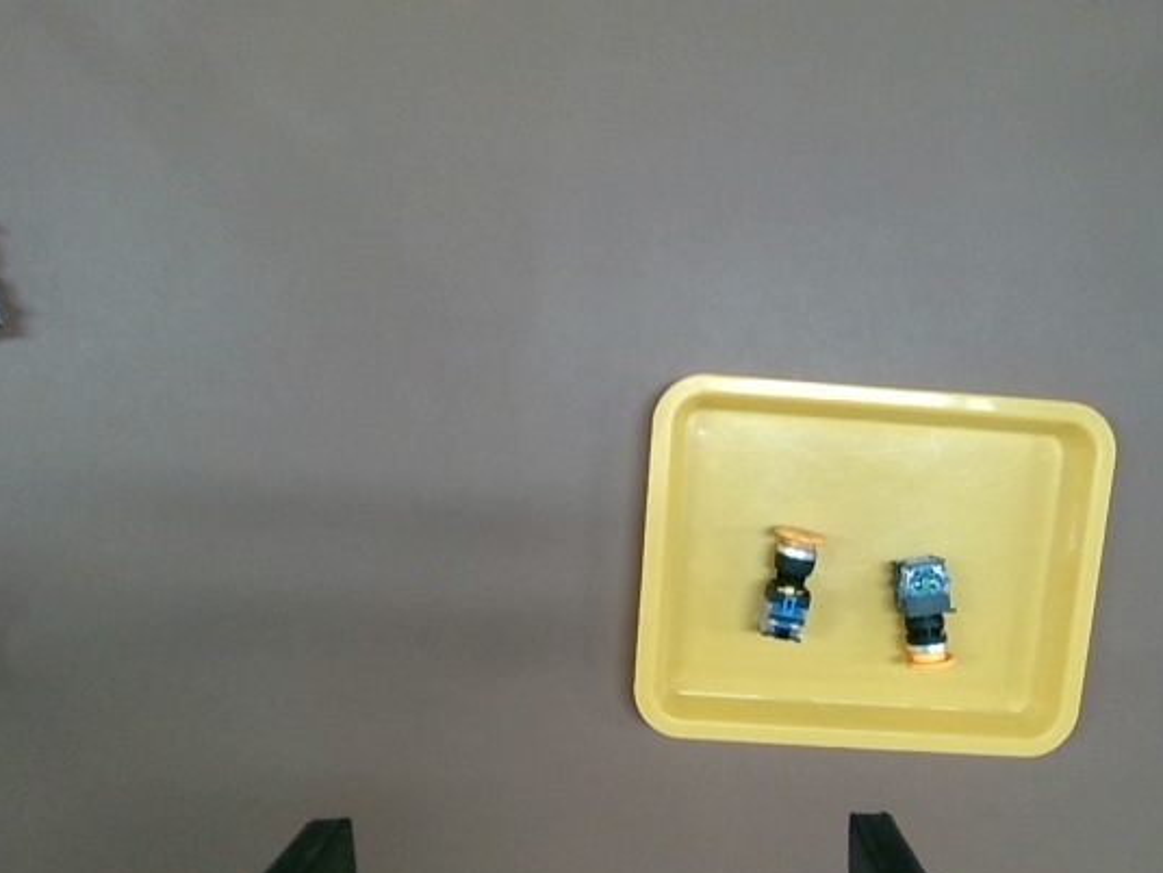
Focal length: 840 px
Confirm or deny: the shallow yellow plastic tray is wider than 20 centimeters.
yes
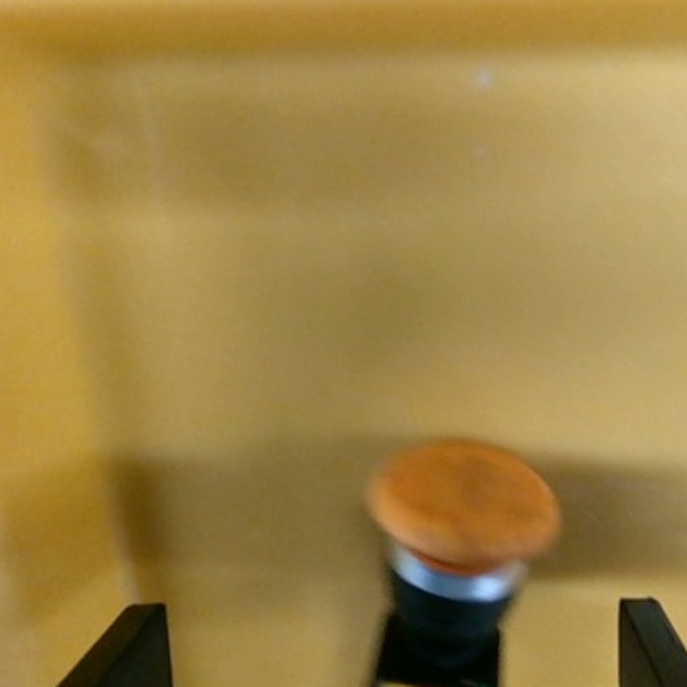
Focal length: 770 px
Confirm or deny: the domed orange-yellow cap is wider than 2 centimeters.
yes
